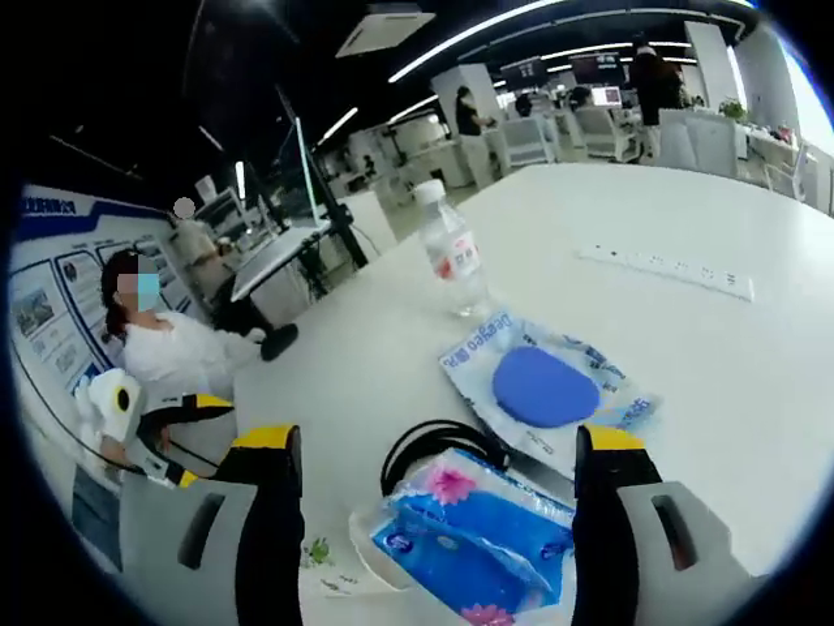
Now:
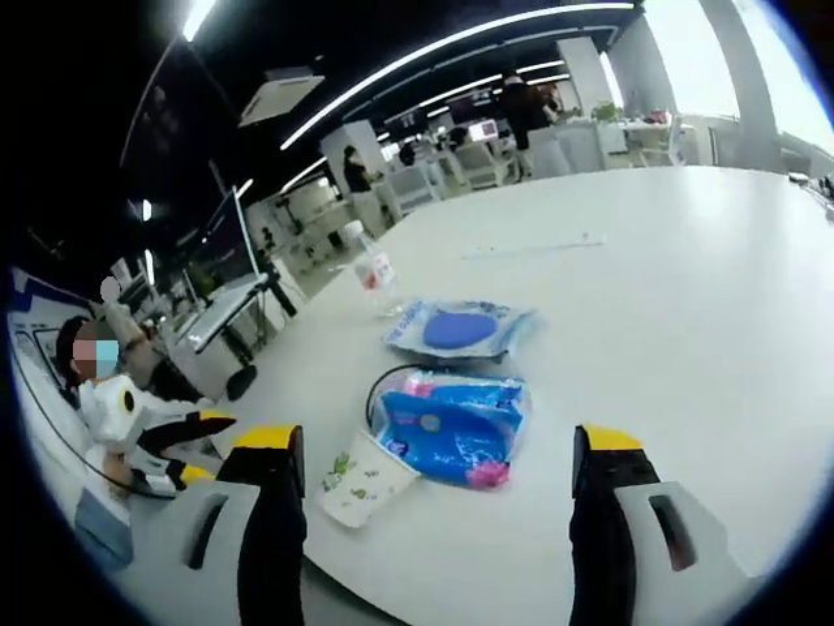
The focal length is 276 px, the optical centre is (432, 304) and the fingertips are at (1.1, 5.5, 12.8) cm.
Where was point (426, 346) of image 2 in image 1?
[493, 401]
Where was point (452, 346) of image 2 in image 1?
[526, 419]
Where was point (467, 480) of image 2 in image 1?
[462, 615]
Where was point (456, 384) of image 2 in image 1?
[506, 497]
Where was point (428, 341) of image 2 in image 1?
[497, 392]
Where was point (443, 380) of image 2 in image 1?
[492, 482]
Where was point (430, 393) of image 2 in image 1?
[465, 496]
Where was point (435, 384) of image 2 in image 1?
[479, 485]
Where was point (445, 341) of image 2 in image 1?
[518, 406]
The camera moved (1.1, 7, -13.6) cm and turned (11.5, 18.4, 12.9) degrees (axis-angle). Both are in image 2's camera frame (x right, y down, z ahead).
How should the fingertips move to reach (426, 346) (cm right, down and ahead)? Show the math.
Same point in image 1: (493, 401)
Lens distortion: small
Without the rotation = (493, 401) rotated by (-11.5, -18.4, -12.9) degrees = (433, 457)
Shift in y = 457 − 346 = 111 px
Pixels from centre = 457 − 304 = 153 px
Depth = (focal length × move down − pixels from centre × move ahead) / shift = (276 × 7 − 153 × (-13.6)) / 111 = (1932 − (-2080.8)) / 111 = 4012.8 / 111 = 36.2 cm
Right of the camera = (x − centre x) × depth / focal length = (426 − 432) × 36.2 / 276 = -0.8 cm
Down from the camera = (y − centre y) × depth / focal length = (346 − 304) × 36.2 / 276 = 5.5 cm
Offset = (right, down, depth) − fingertips = (-0.8, 5.5, 36.2) − (1.1, 5.5, 12.8) = (-1.9, 0.0, 23.4) cm
If I closed now, would that point be between the fingertips? no
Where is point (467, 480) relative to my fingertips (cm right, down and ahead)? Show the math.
Same point in image 1: (462, 615)
Lens distortion: too large to triangulate
Depth ≈ 19.7 cm
Right of the camera ≈ 2.9 cm
Down from the camera ≈ 14.9 cm
Offset = (right, down, depth) − fingertips = (2.9, 14.9, 19.7) − (1.1, 5.5, 12.8) = (1.8, 9.4, 6.9) cm
If I closed now, would that point be between the fingertips? no
